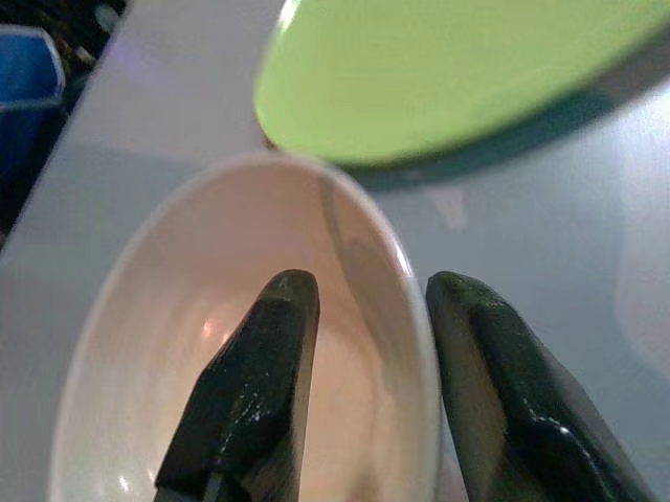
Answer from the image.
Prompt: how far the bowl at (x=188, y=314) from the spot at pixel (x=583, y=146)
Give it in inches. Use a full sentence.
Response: distance from the bowl at (x=188, y=314) to the spot at pixel (x=583, y=146) is roughly 6.2 inches

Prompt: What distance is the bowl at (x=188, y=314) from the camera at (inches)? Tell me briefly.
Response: The scene depth at the bowl at (x=188, y=314) is 6.8 inches.

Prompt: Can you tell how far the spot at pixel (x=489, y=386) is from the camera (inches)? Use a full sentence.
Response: The distance between the lens and the spot at pixel (x=489, y=386) is 2.6 inches.

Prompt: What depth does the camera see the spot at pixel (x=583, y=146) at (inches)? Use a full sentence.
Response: In this image, the depth of the spot at pixel (x=583, y=146) is roughly 5.5 inches.

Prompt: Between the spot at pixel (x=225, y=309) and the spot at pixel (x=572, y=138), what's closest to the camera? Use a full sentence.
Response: In the depth comparison of the spot at pixel (x=225, y=309) and the spot at pixel (x=572, y=138), the closer one is the spot at pixel (x=572, y=138).

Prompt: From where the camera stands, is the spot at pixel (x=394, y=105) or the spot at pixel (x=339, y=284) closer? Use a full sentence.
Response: The nearer to the camera, of the spot at pixel (x=394, y=105) and the spot at pixel (x=339, y=284), is the spot at pixel (x=339, y=284).

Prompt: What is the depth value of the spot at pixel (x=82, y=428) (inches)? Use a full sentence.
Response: Along the camera's viewing axis, the spot at pixel (x=82, y=428) is 6.2 inches out.

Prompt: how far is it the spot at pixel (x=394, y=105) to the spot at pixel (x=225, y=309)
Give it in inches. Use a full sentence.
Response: Between the spot at pixel (x=394, y=105) and the spot at pixel (x=225, y=309), the distance is 4.4 inches.

